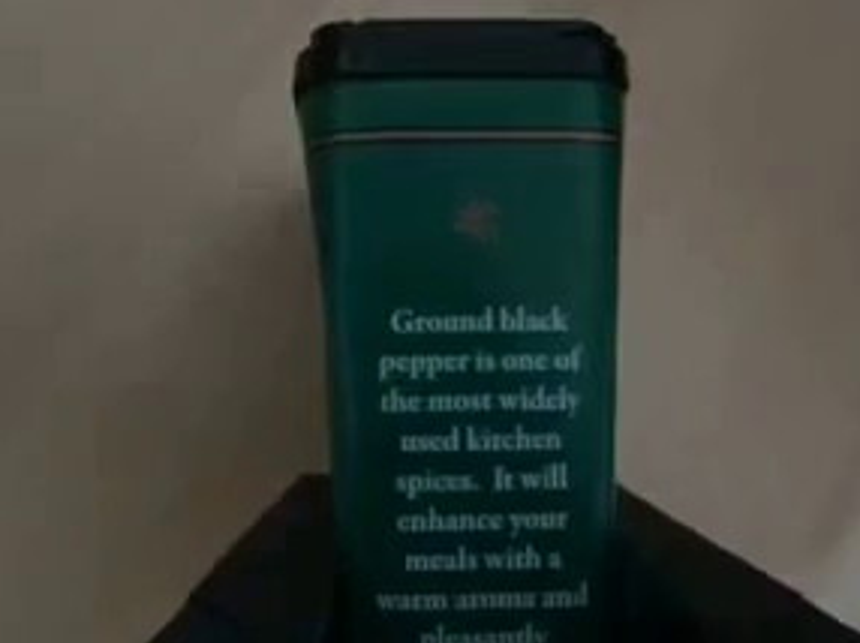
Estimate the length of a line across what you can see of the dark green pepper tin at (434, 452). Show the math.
True size: about 2.5 cm
Edges: (333, 454), (616, 451)
Apparent size = sqrt((616 - 333)^2 + (454 - 451)^2) = 283 px
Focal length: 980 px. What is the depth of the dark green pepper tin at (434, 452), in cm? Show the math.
Depth = focal length * true size / apparent size = 980 * 2.5 / 283 = 8.7 cm
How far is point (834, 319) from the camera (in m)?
0.176
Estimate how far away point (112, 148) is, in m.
0.146
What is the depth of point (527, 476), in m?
0.086
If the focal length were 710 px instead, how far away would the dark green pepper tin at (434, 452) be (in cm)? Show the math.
Depth = focal length * true size / apparent size = 710 * 2.5 / 283 = 6.3 cm
